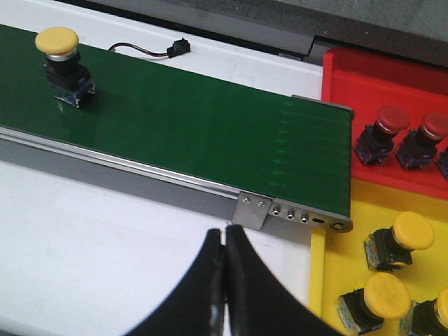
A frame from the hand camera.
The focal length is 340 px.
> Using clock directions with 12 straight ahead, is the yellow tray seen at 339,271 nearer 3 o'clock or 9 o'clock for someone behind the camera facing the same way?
3 o'clock
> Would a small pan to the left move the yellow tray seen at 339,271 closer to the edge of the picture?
yes
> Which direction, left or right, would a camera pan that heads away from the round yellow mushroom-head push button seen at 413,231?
left
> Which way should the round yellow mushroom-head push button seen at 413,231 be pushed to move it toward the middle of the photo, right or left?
left
